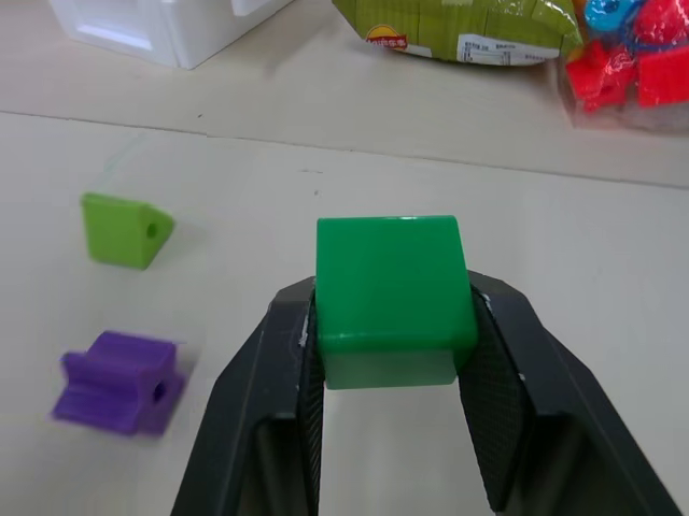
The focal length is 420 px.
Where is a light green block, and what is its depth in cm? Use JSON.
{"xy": [127, 231], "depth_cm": 18.0}
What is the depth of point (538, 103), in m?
0.290
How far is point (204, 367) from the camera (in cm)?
16.0
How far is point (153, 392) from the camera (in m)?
0.143
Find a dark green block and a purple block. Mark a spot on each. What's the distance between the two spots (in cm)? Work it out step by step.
Dark green block: pixel (393, 292), depth ≈ 7.7 cm
Purple block: pixel (125, 386), depth ≈ 13.2 cm
Gap across the image ≈ 8.6 cm
Depth gap = 13.2 − 7.7 = 5.5 cm
Total distance = √(gap across the image² + depth gap²) = √(8.6² + 5.5²) = 10.2 cm
